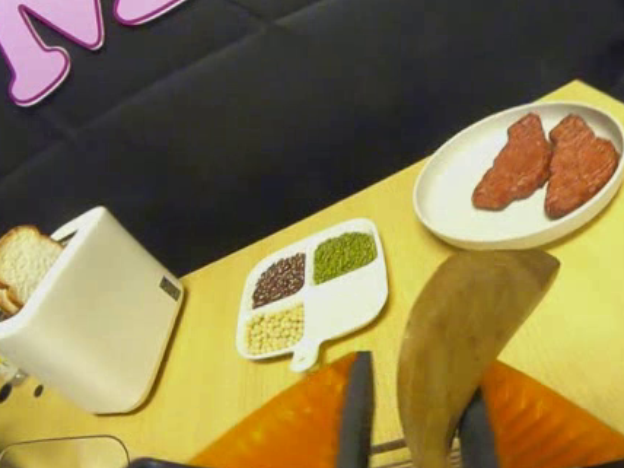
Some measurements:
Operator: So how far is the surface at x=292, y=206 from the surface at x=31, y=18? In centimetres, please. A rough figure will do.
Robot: 50 centimetres
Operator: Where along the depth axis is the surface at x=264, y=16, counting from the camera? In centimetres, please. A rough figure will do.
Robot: 55 centimetres
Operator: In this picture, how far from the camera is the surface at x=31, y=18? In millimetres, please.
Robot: 505 millimetres
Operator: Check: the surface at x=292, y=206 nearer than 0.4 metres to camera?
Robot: nope
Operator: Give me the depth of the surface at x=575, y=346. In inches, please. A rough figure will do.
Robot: 10 inches
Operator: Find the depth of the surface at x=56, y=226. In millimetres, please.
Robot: 672 millimetres
